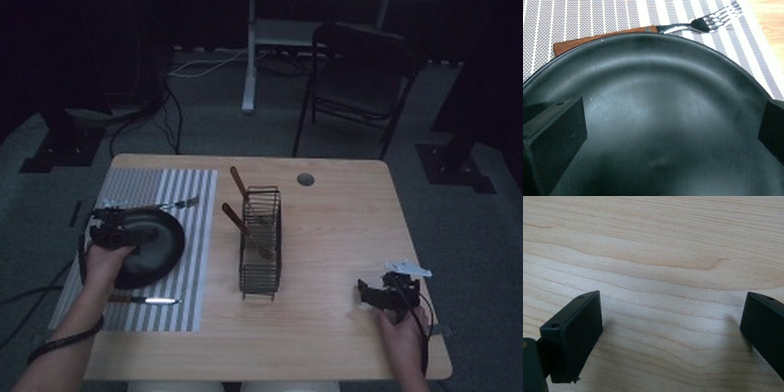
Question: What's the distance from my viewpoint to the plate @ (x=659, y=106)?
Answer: 15.0cm

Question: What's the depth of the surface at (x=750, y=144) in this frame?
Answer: 14.1cm

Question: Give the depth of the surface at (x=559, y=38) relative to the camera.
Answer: 16.9cm

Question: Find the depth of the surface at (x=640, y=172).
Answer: 12.9cm

